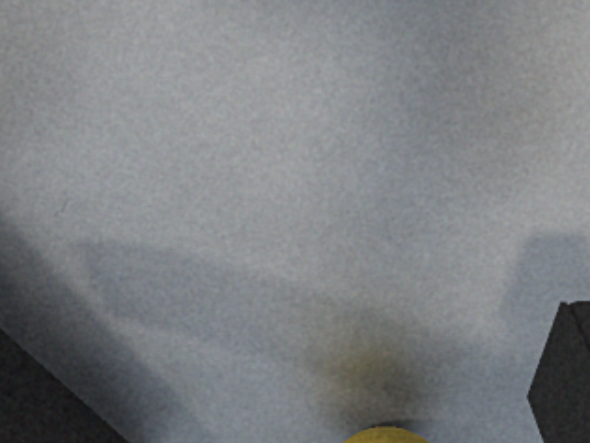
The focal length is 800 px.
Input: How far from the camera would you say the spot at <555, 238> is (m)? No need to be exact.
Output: roughly 0.12 m
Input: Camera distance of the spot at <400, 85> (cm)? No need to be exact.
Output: roughly 10 cm
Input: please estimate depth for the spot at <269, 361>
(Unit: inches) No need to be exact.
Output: roughly 6 in
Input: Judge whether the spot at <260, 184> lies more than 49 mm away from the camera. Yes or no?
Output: yes
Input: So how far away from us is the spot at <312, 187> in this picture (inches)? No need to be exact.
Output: roughly 4 in
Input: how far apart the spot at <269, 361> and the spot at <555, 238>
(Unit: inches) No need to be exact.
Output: roughly 2 in
